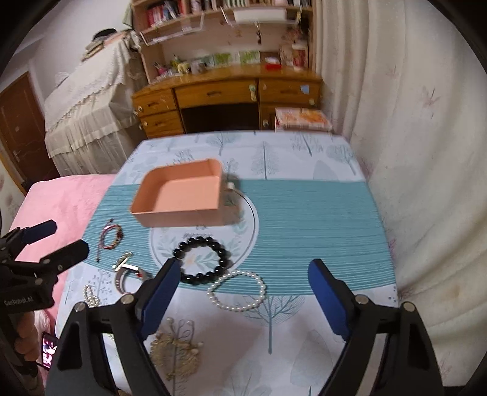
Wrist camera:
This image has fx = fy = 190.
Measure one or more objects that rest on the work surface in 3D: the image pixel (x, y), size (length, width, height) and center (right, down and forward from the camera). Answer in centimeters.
1. pink plastic tray: [189, 194], [18.4, 14.1, 4.6], [-12.7, -1.0, 34.8] cm

